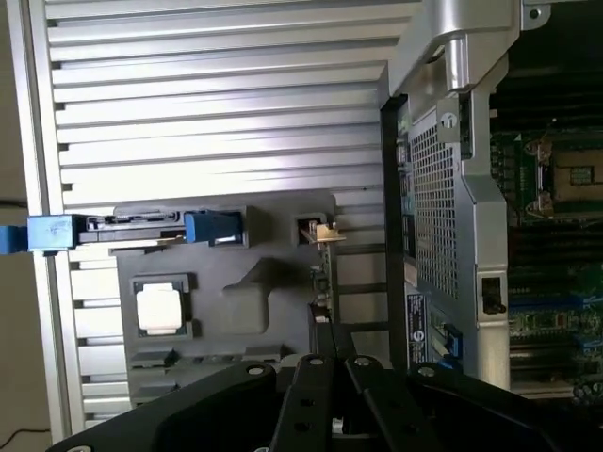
What's the distance between the spot at <346, 315> and the spot at <325, 24>?
(a) 99.5 centimeters (b) 28.1 centimeters (c) 52.9 centimeters

b

What is the distance between the camera and the spot at <24, 137>?
(a) 35.6 centimeters (b) 19.9 centimeters

a

I'd like the distance from the camera to the spot at <374, 86>.
(a) 18.4 centimeters (b) 34.8 centimeters

b

Depth-wise, which is further back, the spot at <427, 438> or the spot at <545, 139>?
(a) the spot at <545, 139> (b) the spot at <427, 438>

a

What's the as-the-crow-flies distance from the spot at <374, 86> to the spot at <427, 438>?
(a) 18.5 centimeters (b) 33.2 centimeters

b

Along the viewing direction, how far away is the spot at <346, 315>?
(a) 37.0 centimeters (b) 22.8 centimeters (c) 14.0 centimeters (d) 8.6 centimeters

a

Checking: how far is the spot at <325, 24> from my camera right now?
(a) 48.5 centimeters (b) 34.6 centimeters (c) 95.2 centimeters (d) 68.0 centimeters

b

Depth to the spot at <231, 272>, please.
(a) 335.4 centimeters (b) 75.2 centimeters (c) 35.6 centimeters (d) 158.8 centimeters

c

